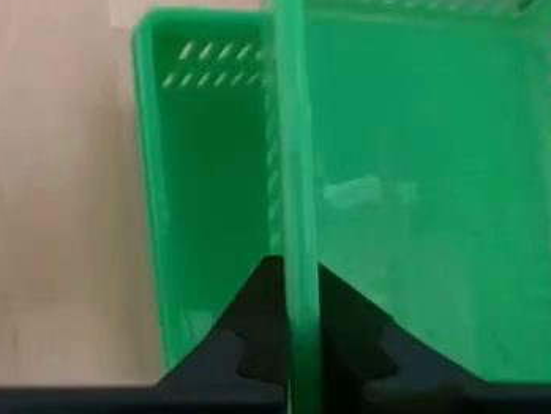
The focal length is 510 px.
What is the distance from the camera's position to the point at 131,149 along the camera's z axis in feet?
0.662

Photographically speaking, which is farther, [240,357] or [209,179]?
[209,179]

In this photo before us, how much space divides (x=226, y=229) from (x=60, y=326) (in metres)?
0.075

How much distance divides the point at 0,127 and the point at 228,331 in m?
0.149

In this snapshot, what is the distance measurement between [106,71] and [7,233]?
0.072 meters

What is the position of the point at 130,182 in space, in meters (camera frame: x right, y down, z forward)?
(-0.058, -0.010, 0.201)

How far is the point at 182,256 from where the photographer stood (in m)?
0.205

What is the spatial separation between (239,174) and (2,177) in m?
0.092

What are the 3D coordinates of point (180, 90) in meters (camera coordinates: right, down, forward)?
(-0.038, -0.046, 0.203)

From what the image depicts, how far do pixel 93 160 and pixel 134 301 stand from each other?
0.058 metres

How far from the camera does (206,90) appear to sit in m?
0.208

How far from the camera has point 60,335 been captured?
188mm

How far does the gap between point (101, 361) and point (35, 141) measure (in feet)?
0.289

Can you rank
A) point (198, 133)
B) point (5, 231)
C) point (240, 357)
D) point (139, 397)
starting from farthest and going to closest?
point (198, 133)
point (5, 231)
point (240, 357)
point (139, 397)

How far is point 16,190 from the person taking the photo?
0.596ft

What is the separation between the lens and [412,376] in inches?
2.48

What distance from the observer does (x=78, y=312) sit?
19.1 cm

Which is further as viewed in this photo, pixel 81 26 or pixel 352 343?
pixel 81 26

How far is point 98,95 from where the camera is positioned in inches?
7.71

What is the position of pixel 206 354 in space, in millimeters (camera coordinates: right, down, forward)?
(-9, 19, 66)

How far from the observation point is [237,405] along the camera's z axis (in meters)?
0.034

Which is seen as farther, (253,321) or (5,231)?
(5,231)

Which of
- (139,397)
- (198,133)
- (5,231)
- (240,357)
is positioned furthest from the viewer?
(198,133)
